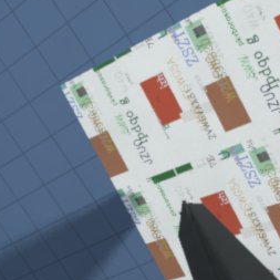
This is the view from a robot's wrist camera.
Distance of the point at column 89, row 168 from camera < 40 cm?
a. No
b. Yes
b
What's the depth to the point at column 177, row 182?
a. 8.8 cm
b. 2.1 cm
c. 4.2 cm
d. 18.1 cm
d
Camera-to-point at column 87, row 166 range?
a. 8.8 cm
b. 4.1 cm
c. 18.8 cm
c
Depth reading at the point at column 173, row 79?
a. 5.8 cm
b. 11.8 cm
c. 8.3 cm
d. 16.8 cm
d
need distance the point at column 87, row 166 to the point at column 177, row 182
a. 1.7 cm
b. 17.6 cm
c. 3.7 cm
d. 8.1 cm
c
